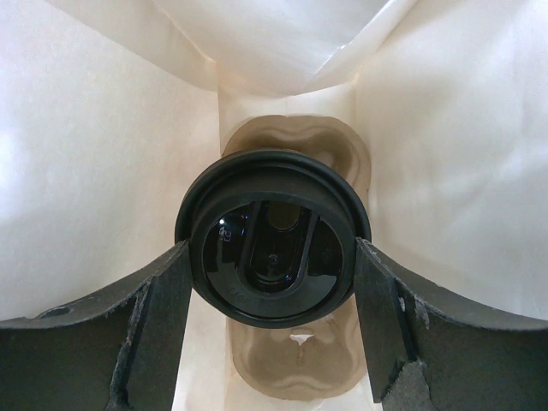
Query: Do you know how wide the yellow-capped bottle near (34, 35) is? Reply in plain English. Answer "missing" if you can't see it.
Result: missing
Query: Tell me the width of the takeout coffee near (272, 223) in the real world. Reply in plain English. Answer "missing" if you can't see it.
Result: The real width of the takeout coffee near (272, 223) is roughly 7.9 cm.
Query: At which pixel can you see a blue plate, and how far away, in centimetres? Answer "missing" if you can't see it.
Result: missing
